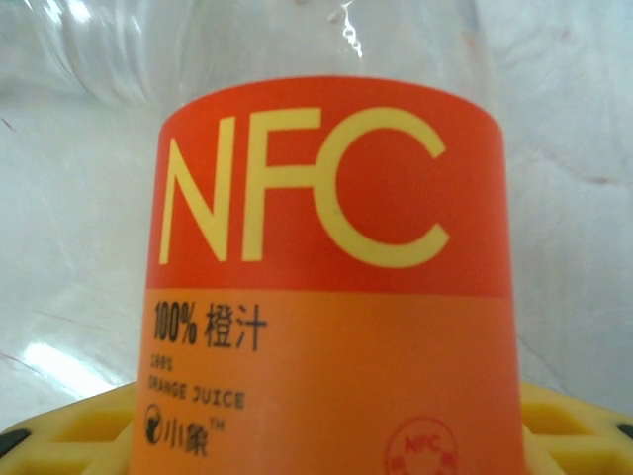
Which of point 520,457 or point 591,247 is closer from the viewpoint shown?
point 520,457

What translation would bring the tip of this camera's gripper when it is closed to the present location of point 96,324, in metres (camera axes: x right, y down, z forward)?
(-0.067, -0.009, 0.024)

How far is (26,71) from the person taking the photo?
0.130 metres

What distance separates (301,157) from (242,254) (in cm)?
1.4

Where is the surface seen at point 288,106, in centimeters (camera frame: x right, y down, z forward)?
(-0.3, -1.7, 5.1)

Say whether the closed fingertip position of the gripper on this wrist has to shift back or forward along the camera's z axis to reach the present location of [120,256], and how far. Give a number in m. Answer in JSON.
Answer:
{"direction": "forward", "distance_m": 0.028}

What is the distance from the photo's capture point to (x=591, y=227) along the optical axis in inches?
4.97

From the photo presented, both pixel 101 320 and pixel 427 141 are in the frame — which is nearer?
pixel 427 141

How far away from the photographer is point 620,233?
0.126 metres

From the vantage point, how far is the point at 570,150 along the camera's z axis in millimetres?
130

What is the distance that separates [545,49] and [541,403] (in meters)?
0.125

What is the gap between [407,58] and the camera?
13.4 cm

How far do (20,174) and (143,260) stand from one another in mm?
50

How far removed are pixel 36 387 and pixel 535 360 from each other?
15.1cm

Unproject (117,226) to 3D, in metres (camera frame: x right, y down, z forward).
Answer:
(-0.062, -0.004, 0.122)

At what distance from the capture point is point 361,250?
0.158ft

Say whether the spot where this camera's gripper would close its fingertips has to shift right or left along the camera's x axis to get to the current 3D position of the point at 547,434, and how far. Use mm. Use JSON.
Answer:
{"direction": "right", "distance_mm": 35}

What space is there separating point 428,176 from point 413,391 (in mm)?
27

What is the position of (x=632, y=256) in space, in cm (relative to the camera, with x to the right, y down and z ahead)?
(10.4, 0.6, 12.5)

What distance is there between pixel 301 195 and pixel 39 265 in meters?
0.110

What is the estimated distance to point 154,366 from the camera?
55 mm

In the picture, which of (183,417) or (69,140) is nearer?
(183,417)

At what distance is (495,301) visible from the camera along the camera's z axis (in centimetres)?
5.4

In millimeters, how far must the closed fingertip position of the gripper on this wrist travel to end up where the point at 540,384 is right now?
73

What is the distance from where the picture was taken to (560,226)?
0.126 m
